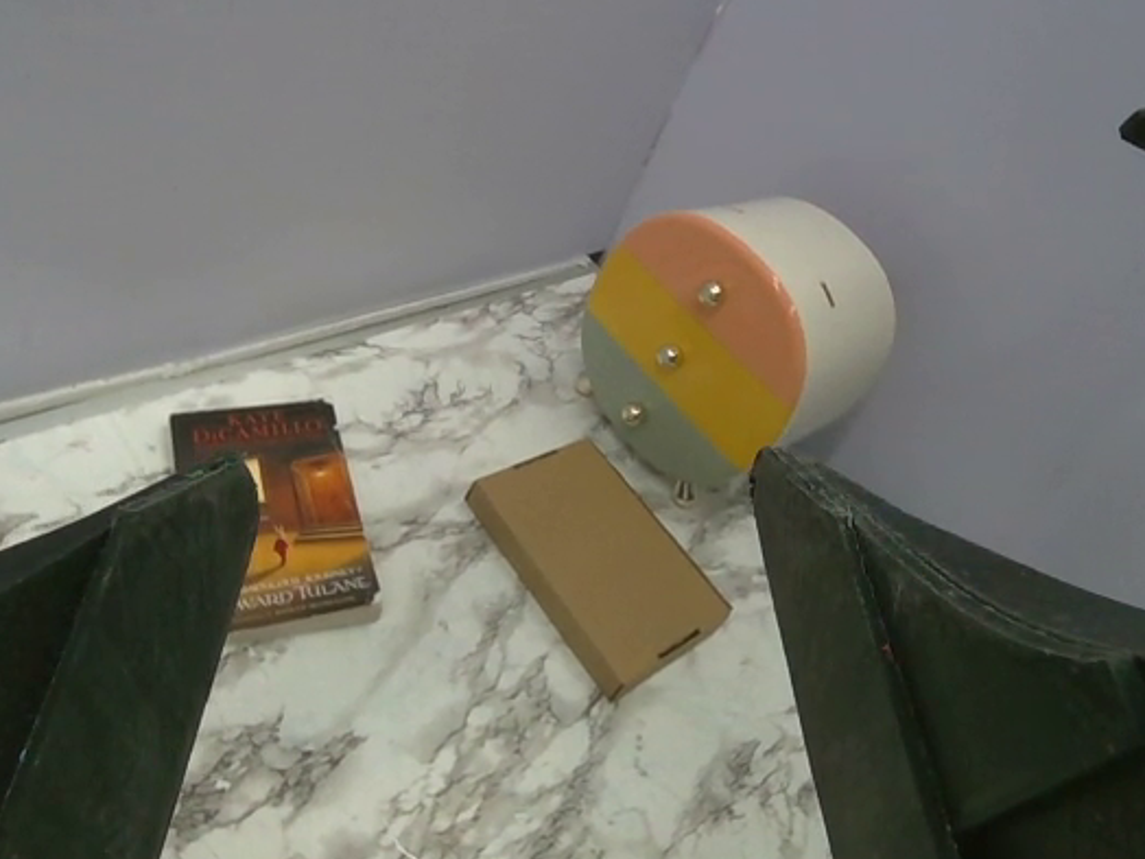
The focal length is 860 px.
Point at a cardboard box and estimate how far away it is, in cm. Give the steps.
Position in the image: (628, 599)
Edges: (529, 462), (674, 659)
Apparent size = √((674 − 529)² + (659 − 462)²) = 245 px
Real size ≈ 20.0 cm
Distance = focal length × real size / apparent size = 860 × 20.0 / 245 = 70.2 cm
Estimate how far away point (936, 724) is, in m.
0.083
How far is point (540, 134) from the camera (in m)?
0.852
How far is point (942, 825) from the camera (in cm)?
8.2
